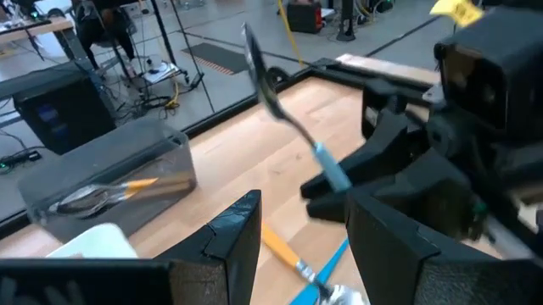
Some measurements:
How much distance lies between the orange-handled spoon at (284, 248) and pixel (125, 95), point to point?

roughly 3.08 m

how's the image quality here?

A bit soft and blurry, but well lit.

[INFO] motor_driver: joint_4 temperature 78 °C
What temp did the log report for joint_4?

The log reported 78 °C for joint_4.

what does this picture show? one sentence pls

It shows a robot workspace where a black gripper holds up a utensil above a wooden table, with more utensils on the table and in a clear bin.

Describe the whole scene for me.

A wrist or gripper camera looks out over a light wood tabletop with a dark edge, with black gripper fingers at the bottom of the frame. On the right, another black gripper holds a utensil with a light blue handle, and a clear bin with utensils in it sits on the left. Behind the table is a grey floor with cables, equipment and part of a person.

